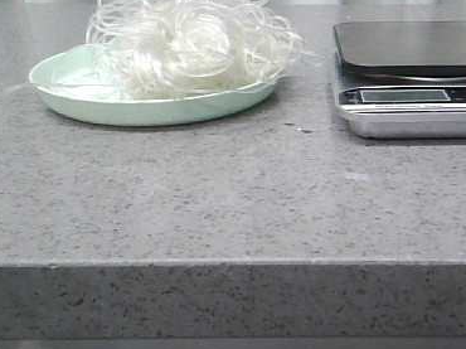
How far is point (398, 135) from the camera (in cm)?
37.3
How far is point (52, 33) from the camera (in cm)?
86.6
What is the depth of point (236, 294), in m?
0.26
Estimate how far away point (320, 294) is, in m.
0.26
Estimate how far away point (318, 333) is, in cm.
27.1
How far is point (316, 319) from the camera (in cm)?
26.8
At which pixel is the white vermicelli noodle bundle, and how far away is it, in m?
(218, 32), 0.396 m
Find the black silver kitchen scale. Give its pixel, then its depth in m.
(399, 80), 0.420 m
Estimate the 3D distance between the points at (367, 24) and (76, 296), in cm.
74.6
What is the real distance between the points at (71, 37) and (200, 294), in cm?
73.0
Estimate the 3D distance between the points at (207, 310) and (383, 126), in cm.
15.6
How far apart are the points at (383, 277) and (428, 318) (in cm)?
2.9
